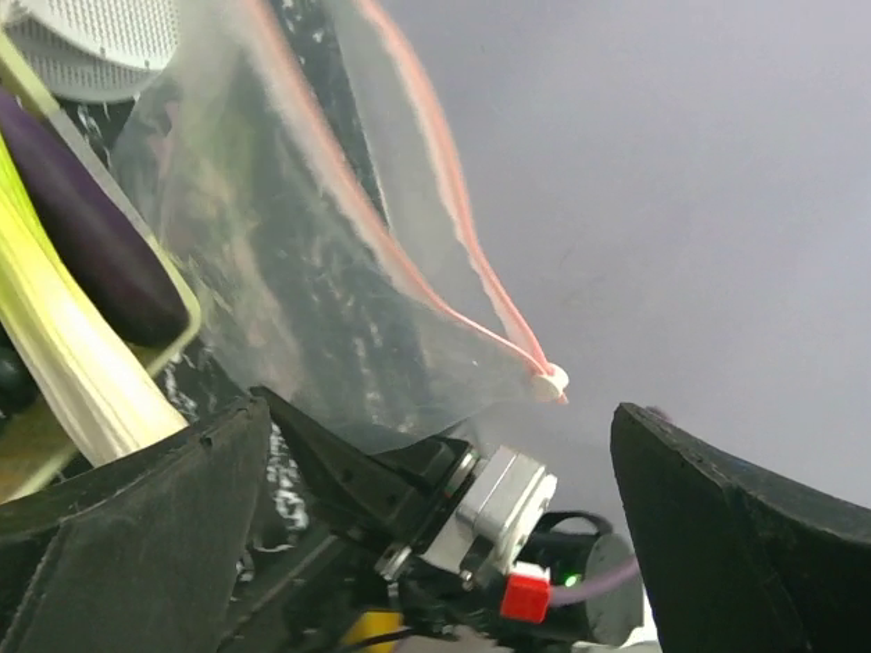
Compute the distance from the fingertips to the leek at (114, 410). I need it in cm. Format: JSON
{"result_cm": 20.1}

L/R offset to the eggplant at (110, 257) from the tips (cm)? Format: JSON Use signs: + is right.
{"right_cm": -18.0}

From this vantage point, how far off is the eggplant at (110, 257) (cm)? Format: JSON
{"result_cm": 32.6}

